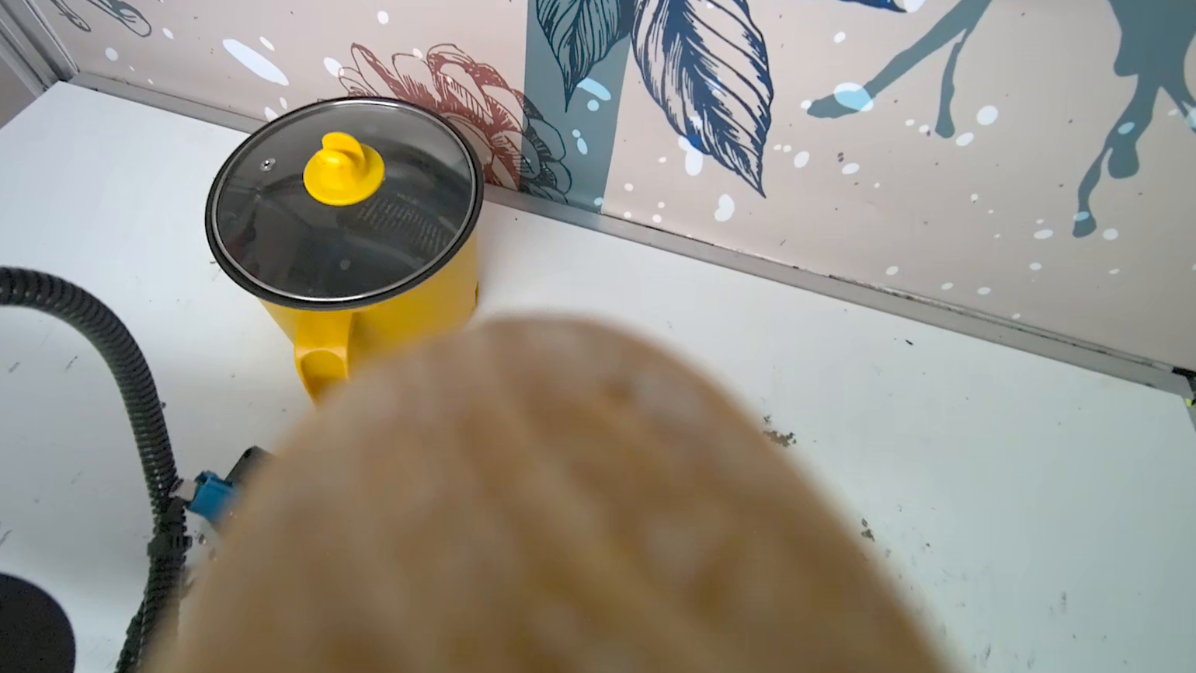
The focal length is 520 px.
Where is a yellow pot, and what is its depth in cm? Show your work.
Location: (346, 198)
Edge pixels: (241, 286), (480, 167)
Size in the image = √((480 - 241)² + (286 - 167)²) = 267 px
Physical size ≈ 16.1 cm
Depth = focal length · physical size / size in the image = 520 · 16.1 / 267 = 31.4 cm
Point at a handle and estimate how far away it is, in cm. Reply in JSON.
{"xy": [321, 340], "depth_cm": 29.4}
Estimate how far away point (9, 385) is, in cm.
39.1
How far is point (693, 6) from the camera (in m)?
0.373
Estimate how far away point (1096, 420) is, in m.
0.426
